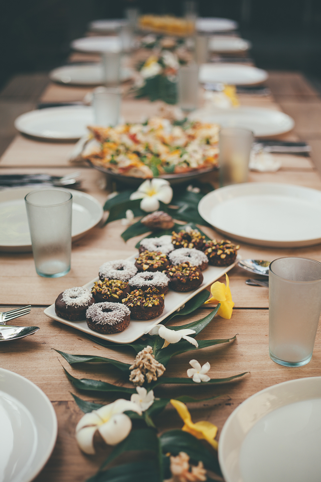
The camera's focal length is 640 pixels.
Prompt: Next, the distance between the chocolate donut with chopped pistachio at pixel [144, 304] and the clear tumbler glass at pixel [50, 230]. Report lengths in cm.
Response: 18.7 cm

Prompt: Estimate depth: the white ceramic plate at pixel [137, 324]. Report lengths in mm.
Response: 802 mm

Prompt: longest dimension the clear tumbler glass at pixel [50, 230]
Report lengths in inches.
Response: 4.9 in

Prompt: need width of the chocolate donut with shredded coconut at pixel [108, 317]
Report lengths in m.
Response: 0.054 m

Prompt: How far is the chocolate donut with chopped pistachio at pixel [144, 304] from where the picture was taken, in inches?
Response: 31.4 in

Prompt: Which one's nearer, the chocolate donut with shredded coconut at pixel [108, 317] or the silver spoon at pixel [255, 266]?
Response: the chocolate donut with shredded coconut

